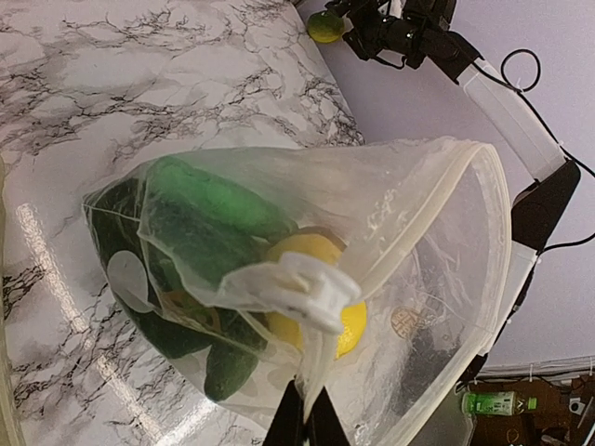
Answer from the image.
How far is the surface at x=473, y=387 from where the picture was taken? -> 693 mm.
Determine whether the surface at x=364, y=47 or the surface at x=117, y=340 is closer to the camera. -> The surface at x=117, y=340.
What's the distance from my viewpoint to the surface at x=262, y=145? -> 391 mm.
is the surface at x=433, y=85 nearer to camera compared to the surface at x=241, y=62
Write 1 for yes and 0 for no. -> 0
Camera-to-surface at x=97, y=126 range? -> 241 mm.
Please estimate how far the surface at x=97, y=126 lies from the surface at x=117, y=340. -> 194 mm.
